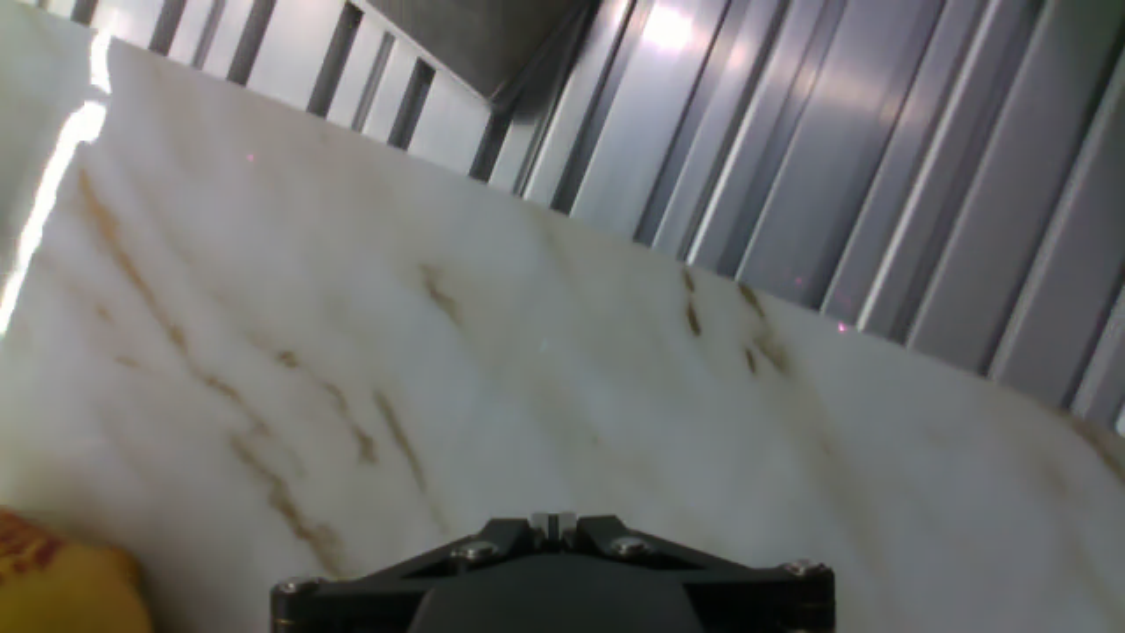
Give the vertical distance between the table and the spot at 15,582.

about 7.6cm

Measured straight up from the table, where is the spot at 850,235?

about 0.0cm

